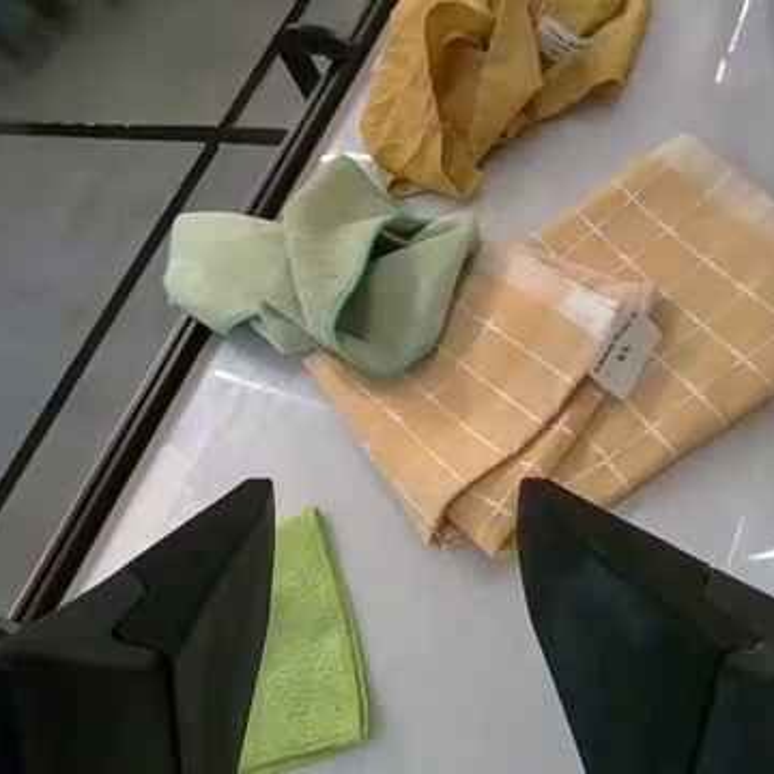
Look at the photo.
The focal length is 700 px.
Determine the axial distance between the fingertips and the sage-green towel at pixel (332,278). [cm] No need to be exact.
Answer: 37
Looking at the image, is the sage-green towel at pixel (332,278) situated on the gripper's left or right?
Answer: left
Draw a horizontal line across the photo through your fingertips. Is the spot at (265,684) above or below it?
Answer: below
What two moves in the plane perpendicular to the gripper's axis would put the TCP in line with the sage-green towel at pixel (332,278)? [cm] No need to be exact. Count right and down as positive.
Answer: -2, 3
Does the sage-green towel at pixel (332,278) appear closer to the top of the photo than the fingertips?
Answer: yes
